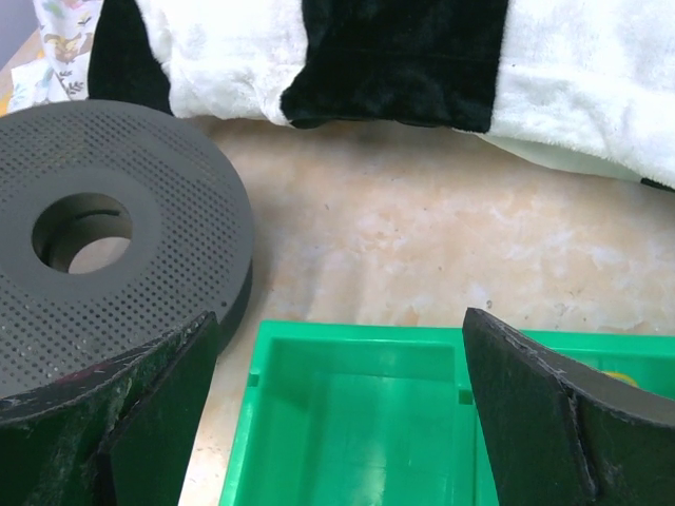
Give me the range from the camera to the green tray at (359,422). Tell me briefly.
The green tray at (359,422) lies at roughly 29.6 cm from the camera.
Need depth of the spot at (485,148) from the camera. Tell me briefly.
The spot at (485,148) appears at a camera distance of 37.6 cm.
Could you estimate how far the spot at (400,434) is from the camera? Tell me briefly.
The spot at (400,434) is at a depth of 28.6 cm.
Give me the depth of the spot at (446,51). Tell me briefly.
From where the picture was taken, the spot at (446,51) is about 26.2 cm away.
How far away does the spot at (599,300) sit from the point where this was shot? Tell me briefly.
The spot at (599,300) sits 29.4 cm from the camera.
Find the depth of the spot at (244,23). Tell me briefly.
The distance from the camera to the spot at (244,23) is 32.0 cm.
